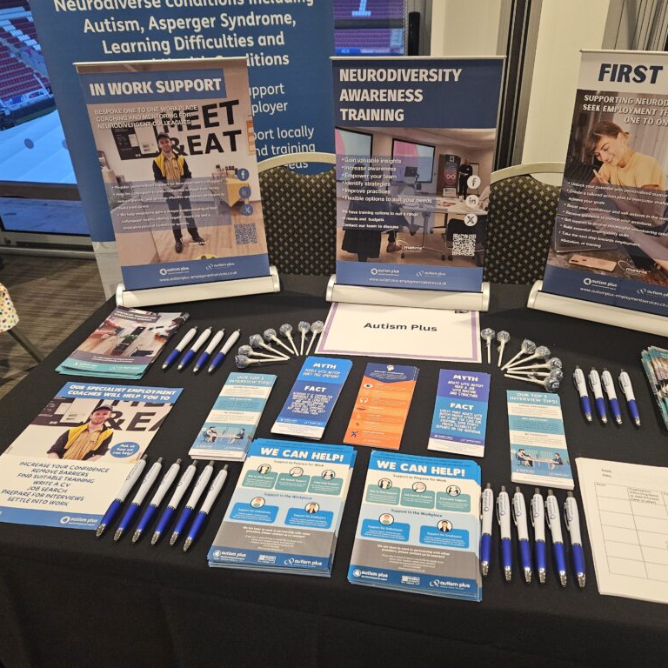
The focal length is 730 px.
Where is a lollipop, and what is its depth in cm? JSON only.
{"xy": [542, 382], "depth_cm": 115.9}
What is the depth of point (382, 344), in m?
1.252
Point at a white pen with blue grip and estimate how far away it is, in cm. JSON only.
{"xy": [556, 537], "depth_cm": 90.8}
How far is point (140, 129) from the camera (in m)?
1.259
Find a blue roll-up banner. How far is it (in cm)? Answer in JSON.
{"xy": [415, 169], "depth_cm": 124.5}
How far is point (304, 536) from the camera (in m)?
0.912
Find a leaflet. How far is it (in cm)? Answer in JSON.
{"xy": [70, 457], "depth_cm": 103.5}
